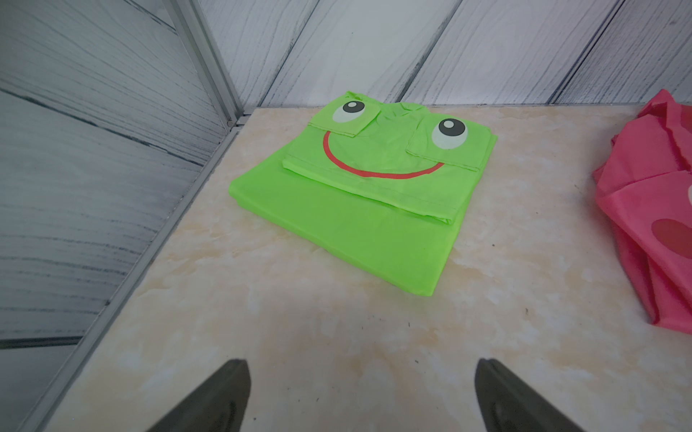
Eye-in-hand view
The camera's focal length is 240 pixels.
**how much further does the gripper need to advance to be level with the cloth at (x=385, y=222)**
About 119 mm, forward only.

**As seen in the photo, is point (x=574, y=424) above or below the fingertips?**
In the photo, point (x=574, y=424) is below the fingertips.

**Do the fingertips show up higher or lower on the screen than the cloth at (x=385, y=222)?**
In the picture, the fingertips appear lower than the cloth at (x=385, y=222).

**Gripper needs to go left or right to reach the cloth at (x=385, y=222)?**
Should be right.

